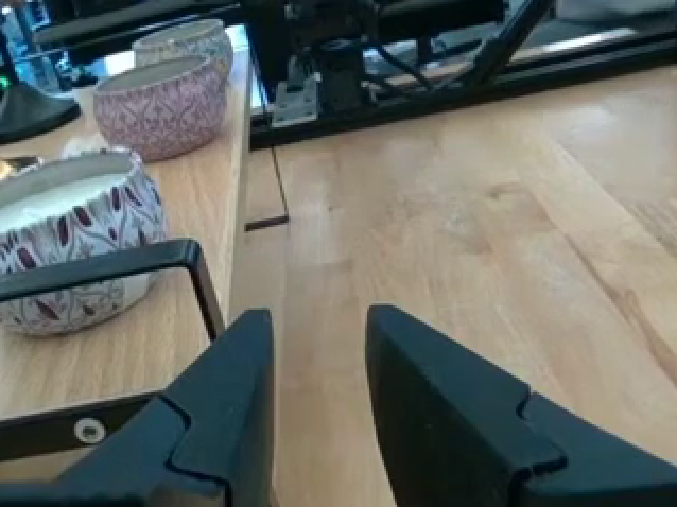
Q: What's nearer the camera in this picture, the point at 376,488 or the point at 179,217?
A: point at 179,217
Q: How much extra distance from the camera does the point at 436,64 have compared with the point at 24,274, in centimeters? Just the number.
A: 64.2
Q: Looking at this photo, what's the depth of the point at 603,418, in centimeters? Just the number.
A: 32.9
